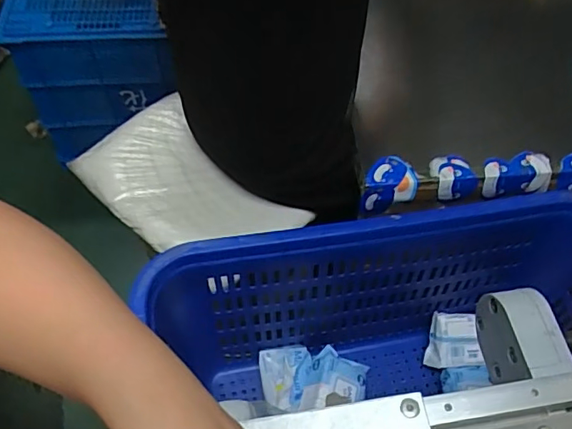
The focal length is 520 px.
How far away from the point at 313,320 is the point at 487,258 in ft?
1.005

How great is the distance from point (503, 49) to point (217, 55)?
706 mm

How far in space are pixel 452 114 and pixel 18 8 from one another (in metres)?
1.128

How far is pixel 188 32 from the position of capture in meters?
1.274

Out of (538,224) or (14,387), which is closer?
(538,224)

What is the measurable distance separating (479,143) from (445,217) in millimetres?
769

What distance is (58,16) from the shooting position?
1325 mm

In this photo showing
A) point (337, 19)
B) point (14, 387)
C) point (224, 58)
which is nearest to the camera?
point (14, 387)

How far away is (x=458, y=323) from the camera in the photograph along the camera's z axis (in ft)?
2.959

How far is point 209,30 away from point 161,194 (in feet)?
1.610

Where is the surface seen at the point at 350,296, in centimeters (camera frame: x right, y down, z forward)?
(10.9, 13.6, 84.3)

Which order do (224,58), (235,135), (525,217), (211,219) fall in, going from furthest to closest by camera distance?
(235,135), (224,58), (211,219), (525,217)

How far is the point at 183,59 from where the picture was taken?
138.5 cm

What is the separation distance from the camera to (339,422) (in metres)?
0.338

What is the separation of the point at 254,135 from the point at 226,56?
390mm

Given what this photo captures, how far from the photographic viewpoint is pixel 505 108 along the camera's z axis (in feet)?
4.427

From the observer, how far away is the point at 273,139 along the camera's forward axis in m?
1.714

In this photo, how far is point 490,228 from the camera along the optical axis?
0.763 m

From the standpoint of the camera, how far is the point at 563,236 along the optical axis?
0.800 meters

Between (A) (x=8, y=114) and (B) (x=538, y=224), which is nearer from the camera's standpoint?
(B) (x=538, y=224)

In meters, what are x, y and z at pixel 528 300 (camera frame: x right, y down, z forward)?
(0.216, 0.077, 0.449)

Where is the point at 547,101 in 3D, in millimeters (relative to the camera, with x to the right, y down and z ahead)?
(662, -282, 1297)
